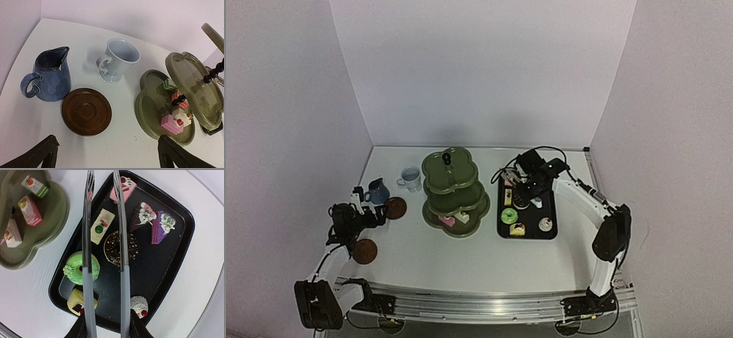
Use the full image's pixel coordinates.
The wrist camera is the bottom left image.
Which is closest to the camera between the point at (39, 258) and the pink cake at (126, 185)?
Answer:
The pink cake at (126, 185) is closer.
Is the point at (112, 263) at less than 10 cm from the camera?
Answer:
no
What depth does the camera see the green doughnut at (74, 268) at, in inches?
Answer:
8.7 in or so.
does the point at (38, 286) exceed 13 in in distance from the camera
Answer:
no
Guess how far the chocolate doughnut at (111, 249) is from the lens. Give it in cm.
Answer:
It's about 22.4 cm away.
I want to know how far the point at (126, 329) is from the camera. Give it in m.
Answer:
Close to 0.070 m.
